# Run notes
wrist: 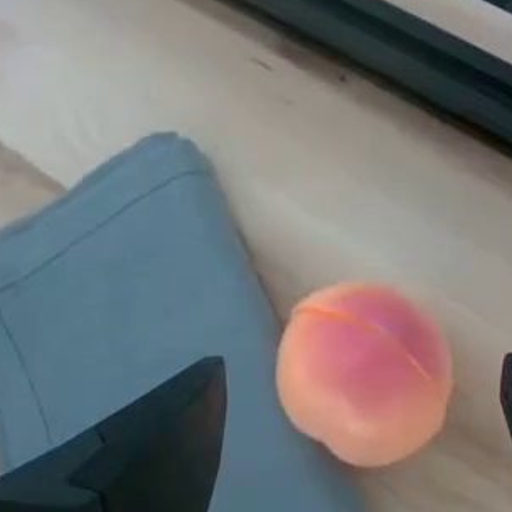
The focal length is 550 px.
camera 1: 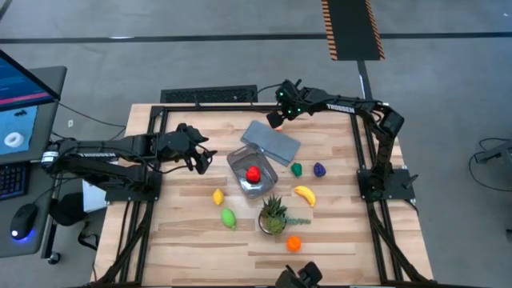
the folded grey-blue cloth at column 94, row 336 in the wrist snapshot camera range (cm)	19.5
